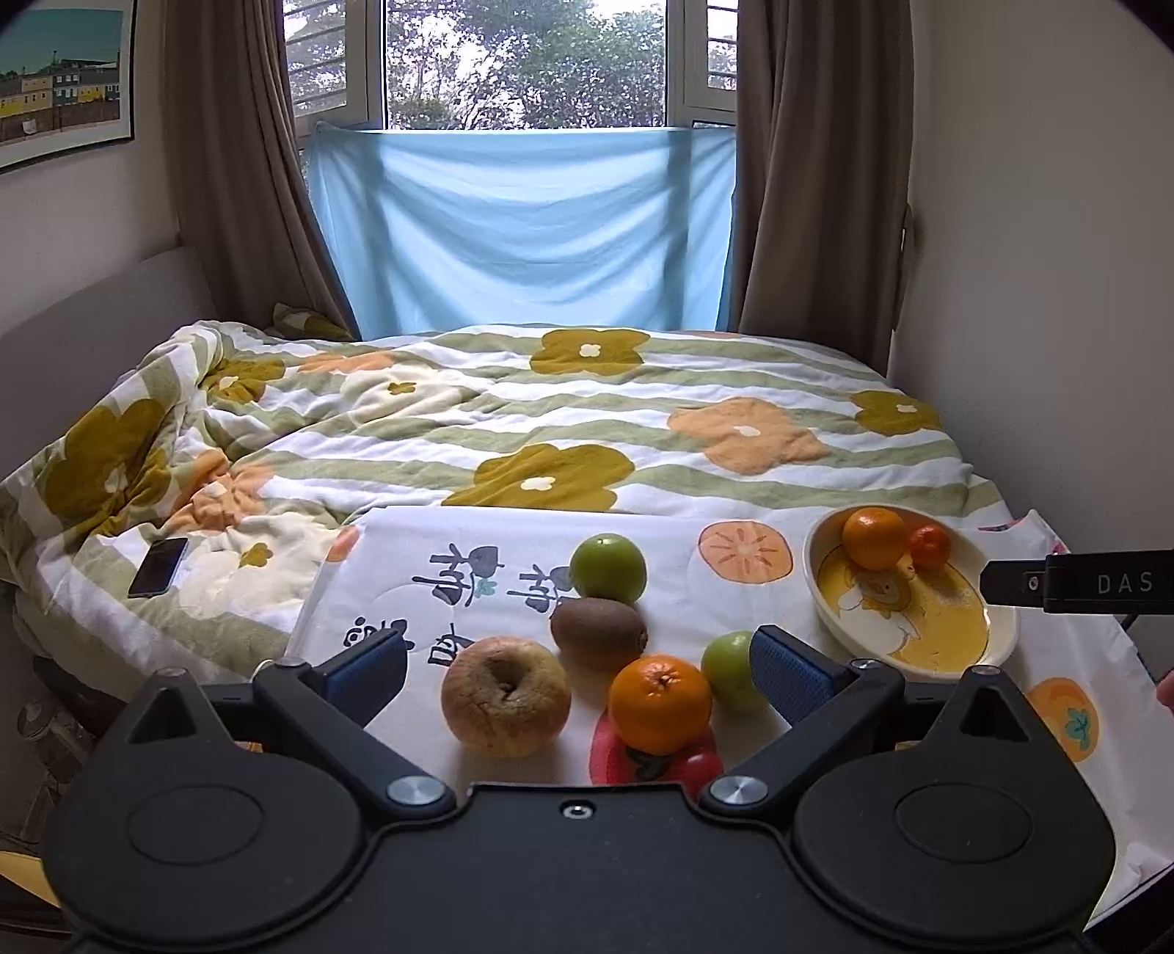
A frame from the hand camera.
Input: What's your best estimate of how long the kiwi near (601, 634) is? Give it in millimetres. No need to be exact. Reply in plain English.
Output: It's about 65 millimeters long.
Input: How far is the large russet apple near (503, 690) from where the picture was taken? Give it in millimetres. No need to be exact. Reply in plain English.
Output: It's 281 millimeters away.
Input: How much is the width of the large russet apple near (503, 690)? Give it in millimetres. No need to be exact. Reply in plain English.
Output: Approximately 71 millimeters.
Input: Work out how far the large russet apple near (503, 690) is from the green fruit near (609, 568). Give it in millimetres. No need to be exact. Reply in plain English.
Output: approx 130 millimeters
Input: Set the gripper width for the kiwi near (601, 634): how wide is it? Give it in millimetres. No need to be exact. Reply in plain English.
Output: Maybe 46 millimeters.
